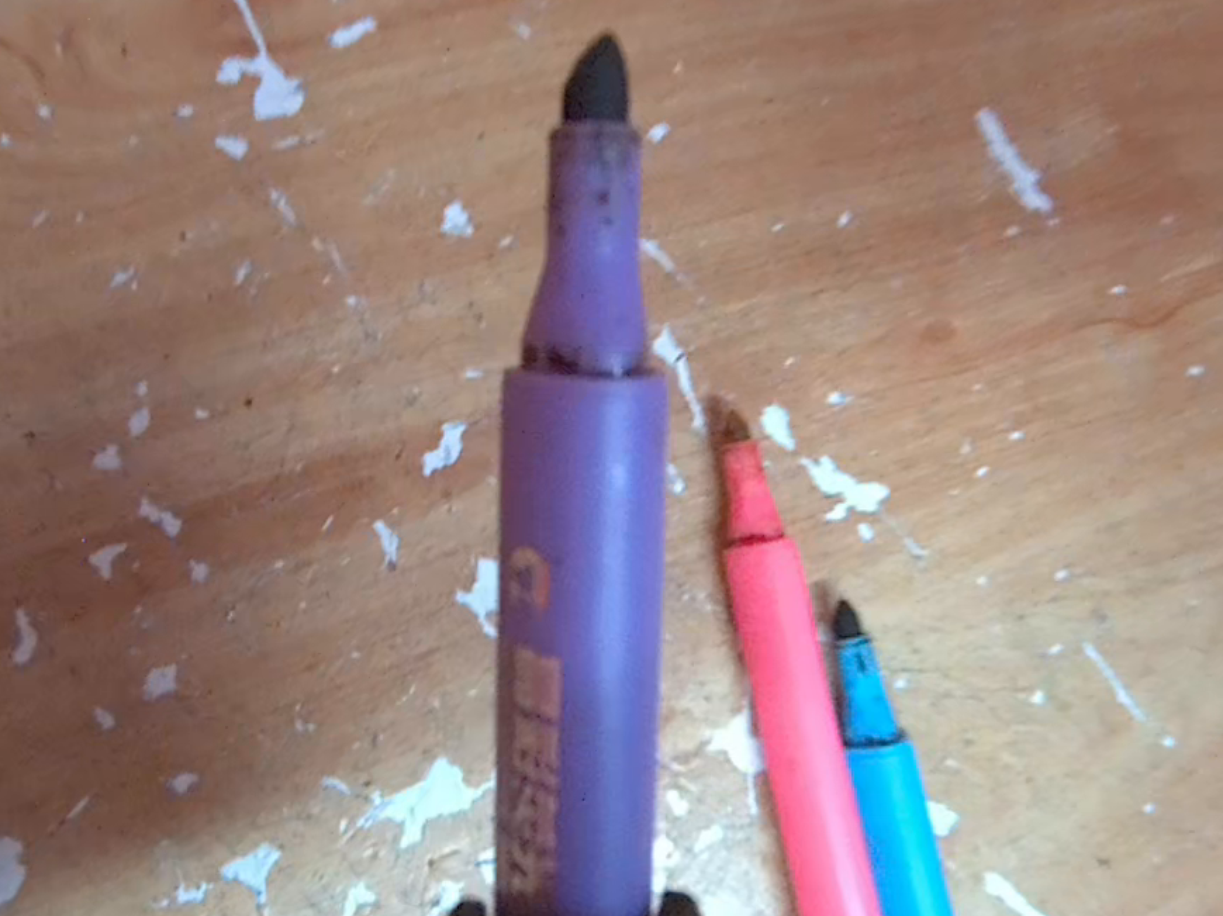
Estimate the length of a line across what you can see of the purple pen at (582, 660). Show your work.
Actual span ≈ 1.4 cm
Endpoints: (498, 659), (657, 662)
Apparent span = √((657 − 498)² + (662 − 659)²) = 159 px
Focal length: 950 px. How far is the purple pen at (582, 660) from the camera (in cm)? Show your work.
Depth = focal length × actual span ÷ apparent span = 950 × 1.4 ÷ 159 = 8.4 cm
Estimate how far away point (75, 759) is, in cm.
16.5
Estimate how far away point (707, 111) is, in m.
0.216
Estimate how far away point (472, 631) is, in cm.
18.5
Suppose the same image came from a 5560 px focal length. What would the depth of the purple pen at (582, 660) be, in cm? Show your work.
Depth = focal length × actual span ÷ apparent span = 5560 × 1.4 ÷ 159 = 49.0 cm
